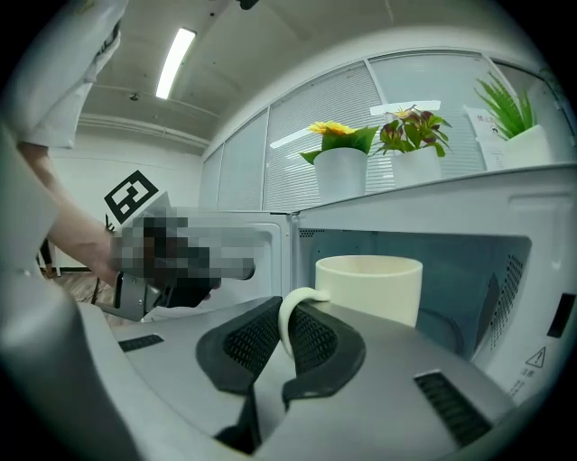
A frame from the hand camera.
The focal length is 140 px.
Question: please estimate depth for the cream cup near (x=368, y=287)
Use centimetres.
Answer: About 7.5cm

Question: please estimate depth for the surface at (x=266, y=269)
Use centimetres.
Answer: About 26.4cm

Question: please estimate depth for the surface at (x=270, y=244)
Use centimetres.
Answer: About 26.2cm

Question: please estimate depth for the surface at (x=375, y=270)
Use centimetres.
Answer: About 12.3cm

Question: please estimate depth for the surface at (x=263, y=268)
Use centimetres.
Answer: About 26.3cm

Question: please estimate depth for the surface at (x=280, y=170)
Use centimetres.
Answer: About 113.3cm

